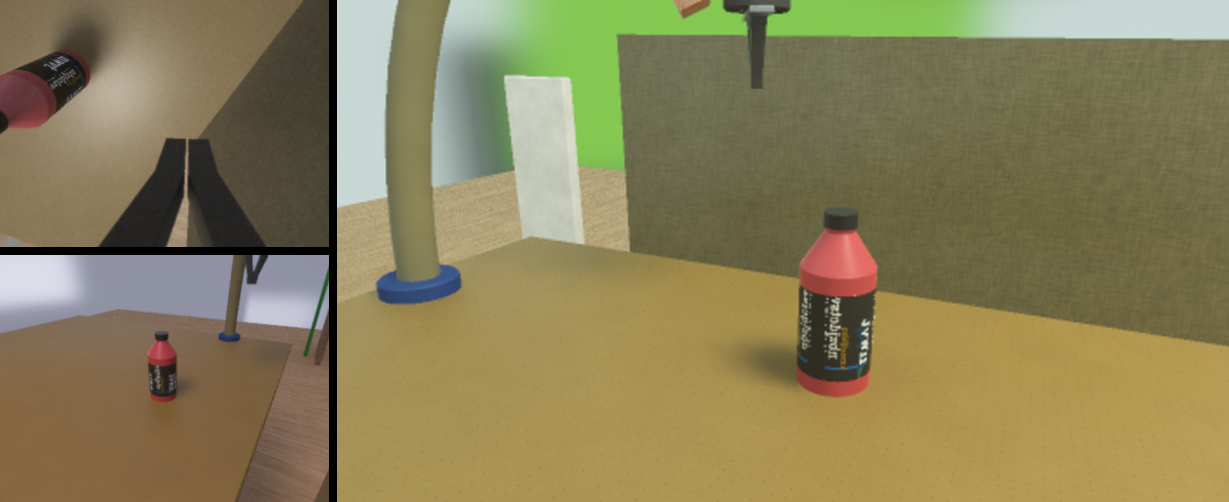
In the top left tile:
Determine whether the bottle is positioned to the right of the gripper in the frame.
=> no
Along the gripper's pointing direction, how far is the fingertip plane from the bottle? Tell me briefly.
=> 13.7 cm ahead.
